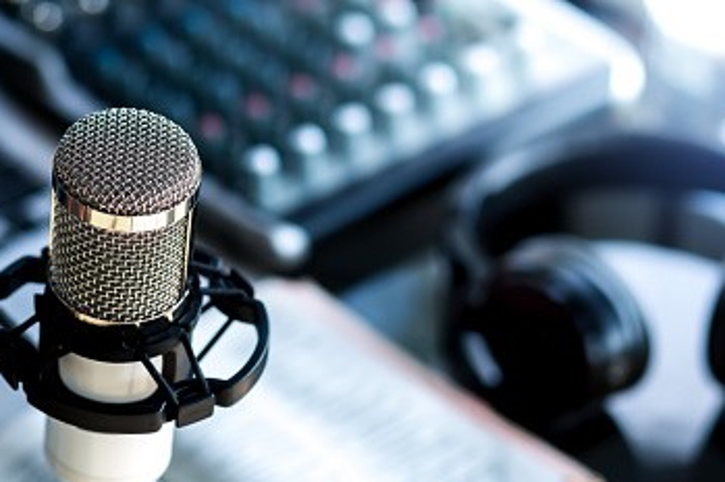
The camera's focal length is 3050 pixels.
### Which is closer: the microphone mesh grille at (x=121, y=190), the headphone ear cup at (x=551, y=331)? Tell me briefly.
Should be the microphone mesh grille.

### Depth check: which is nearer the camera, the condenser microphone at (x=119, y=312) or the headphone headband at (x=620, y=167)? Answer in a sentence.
The condenser microphone is closest.

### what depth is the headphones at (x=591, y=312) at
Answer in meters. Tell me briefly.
Depth: 1.27 m.

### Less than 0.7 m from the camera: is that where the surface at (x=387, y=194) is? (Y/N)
N.

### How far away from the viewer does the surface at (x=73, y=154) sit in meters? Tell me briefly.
0.97 m or so.

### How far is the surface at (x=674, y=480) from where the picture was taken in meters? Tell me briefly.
Somewhere near 1.31 m.

